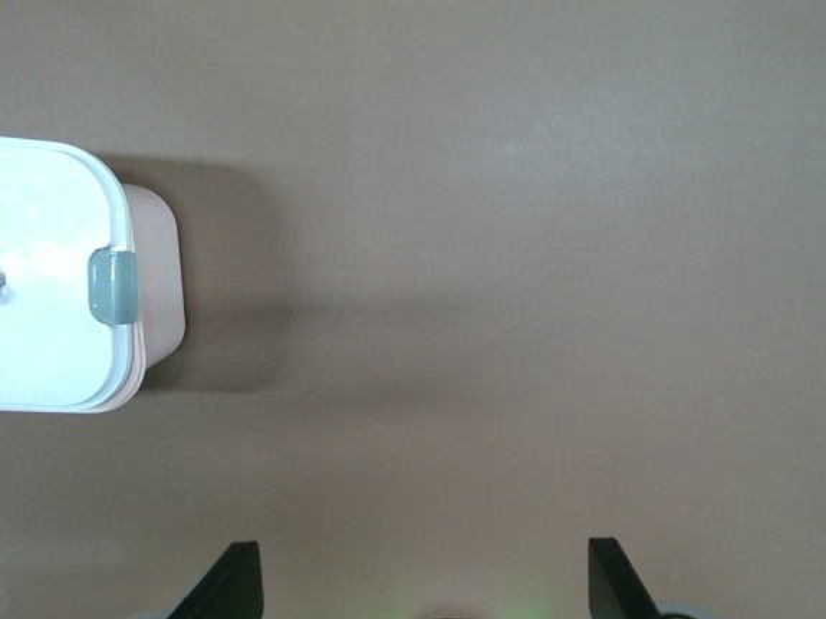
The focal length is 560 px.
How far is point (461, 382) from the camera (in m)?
0.661
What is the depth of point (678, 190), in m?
0.601
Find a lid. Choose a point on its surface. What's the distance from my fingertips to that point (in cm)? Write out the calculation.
Where the fingertips would meet: pixel (426, 549), depth ≈ 16.4 cm
Lid: pixel (68, 264), depth ≈ 47.9 cm
Forward = object depth − fingertip depth = 47.9 − 16.4 = 31.5 cm
Right of the fingertips ≈ -33.3 cm
Down from the fingertips ≈ -13.1 cm
Distance = √(forward² + right² + down²) = √(31.5² + (-33.3)² + (-13.1)²) = 47.7 cm
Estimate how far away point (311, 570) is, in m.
0.731
